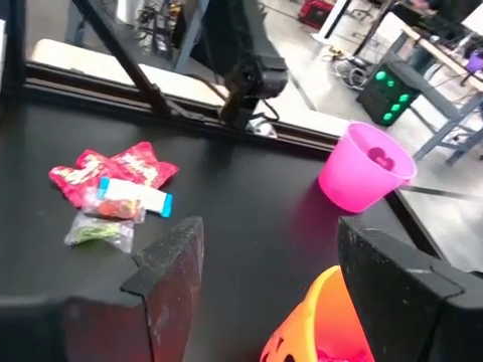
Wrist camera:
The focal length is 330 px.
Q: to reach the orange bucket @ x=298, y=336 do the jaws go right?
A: yes
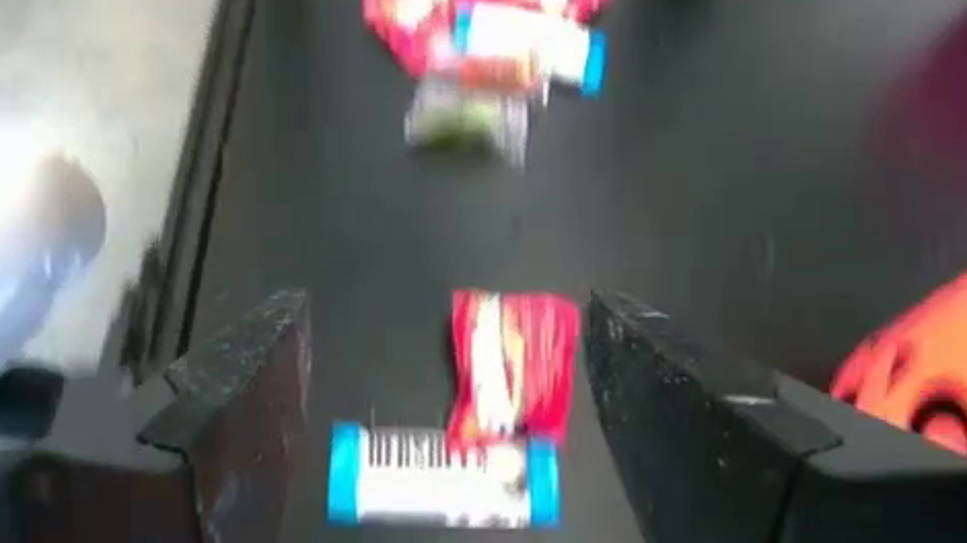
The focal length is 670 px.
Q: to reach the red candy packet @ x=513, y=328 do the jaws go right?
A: yes
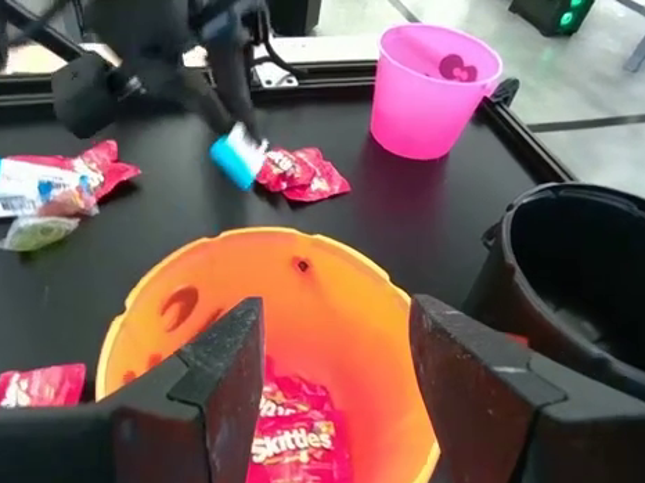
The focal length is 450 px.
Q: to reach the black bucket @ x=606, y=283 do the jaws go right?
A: yes
